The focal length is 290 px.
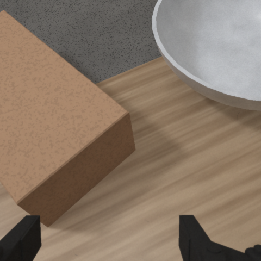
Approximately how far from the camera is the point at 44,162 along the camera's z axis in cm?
15.5

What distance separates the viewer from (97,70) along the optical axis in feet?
0.844

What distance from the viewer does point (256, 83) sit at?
0.224 m

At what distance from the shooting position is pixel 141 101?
23.1 centimetres

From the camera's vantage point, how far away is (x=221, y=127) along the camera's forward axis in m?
0.211

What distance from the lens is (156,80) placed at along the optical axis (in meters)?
0.241

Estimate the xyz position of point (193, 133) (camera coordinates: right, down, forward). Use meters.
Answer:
(0.046, 0.002, 0.211)

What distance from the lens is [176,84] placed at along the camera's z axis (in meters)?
0.237

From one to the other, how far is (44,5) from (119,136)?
216 mm

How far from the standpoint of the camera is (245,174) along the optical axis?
19.1cm

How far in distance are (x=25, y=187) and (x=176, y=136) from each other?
11.0 centimetres

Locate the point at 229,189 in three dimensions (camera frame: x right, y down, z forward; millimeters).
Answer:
(64, 38, 186)

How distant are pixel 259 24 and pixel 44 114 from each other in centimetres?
20.3

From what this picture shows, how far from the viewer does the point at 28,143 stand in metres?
0.162

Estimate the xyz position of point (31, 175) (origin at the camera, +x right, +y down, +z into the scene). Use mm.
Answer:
(-51, 23, 151)
